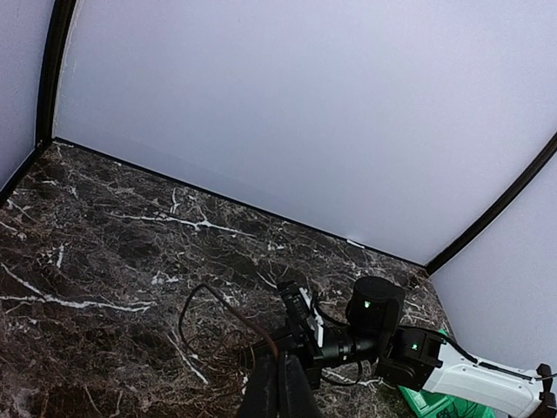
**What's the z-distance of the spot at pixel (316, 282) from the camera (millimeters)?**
That's 594 mm.

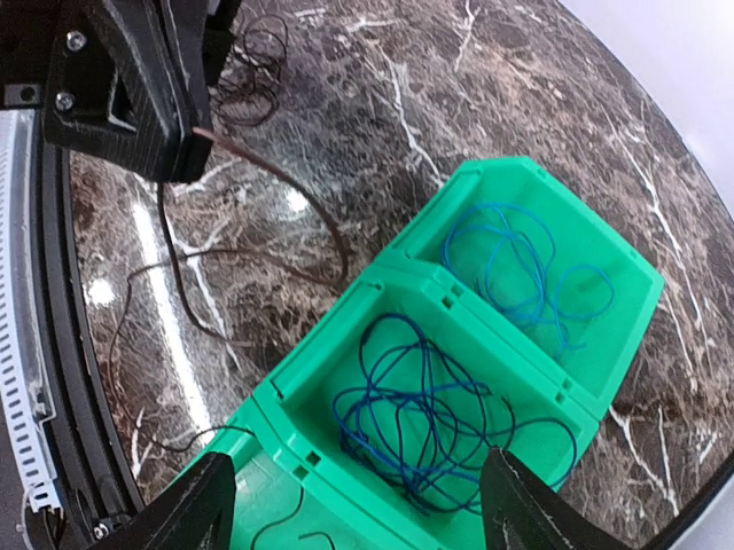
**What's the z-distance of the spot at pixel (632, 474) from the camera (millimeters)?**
That's 254 mm.

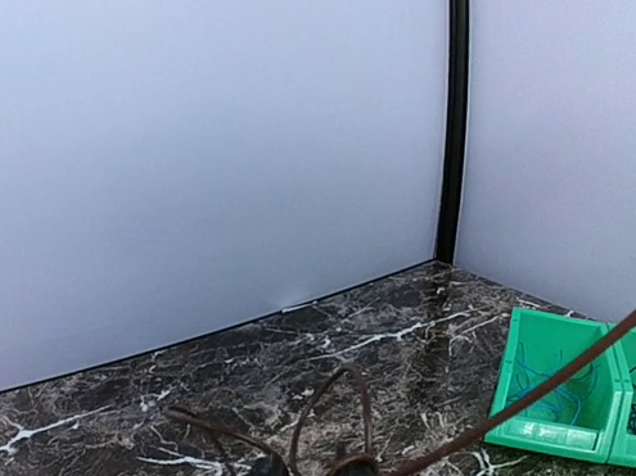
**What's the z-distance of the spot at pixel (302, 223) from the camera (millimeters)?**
That's 687 mm.

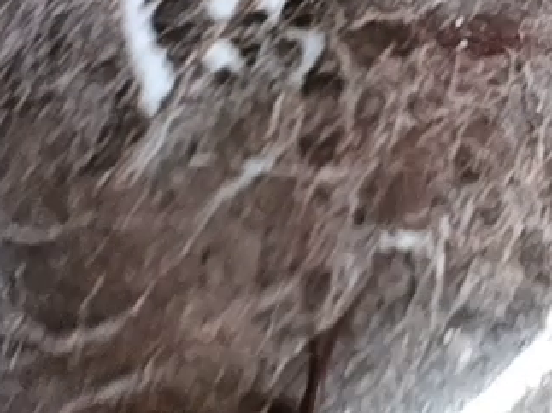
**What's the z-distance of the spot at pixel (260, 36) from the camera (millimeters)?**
That's 109 mm.

